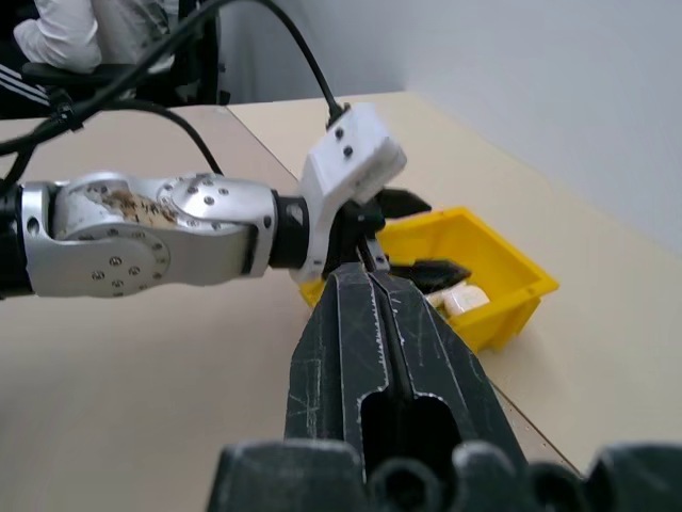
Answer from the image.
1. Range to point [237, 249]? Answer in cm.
24.1 centimetres
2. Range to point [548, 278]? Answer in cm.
36.2 centimetres
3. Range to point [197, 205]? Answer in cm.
22.9 centimetres
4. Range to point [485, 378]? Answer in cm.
6.4 centimetres
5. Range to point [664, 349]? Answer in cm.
42.1 centimetres
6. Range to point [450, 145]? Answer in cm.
76.3 centimetres
